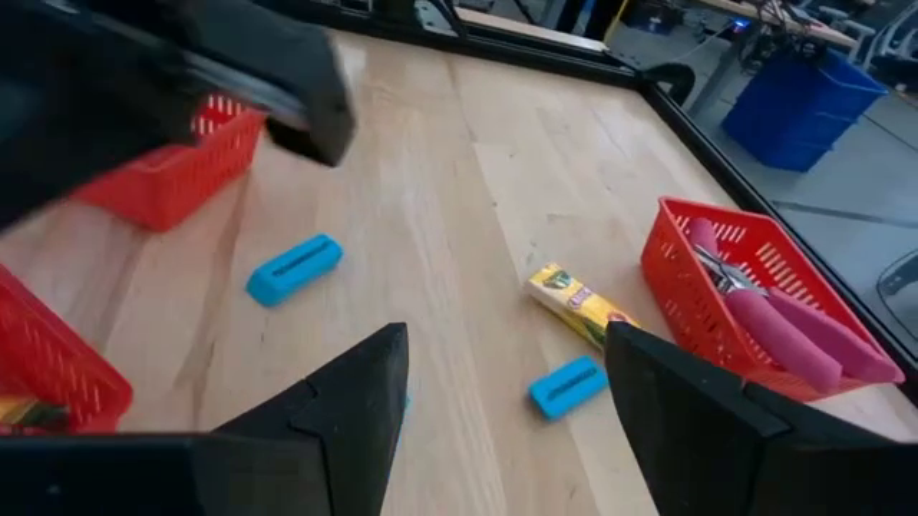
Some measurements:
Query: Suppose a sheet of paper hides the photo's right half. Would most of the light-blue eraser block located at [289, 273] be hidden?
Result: No
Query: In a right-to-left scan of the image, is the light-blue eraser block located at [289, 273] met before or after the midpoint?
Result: After
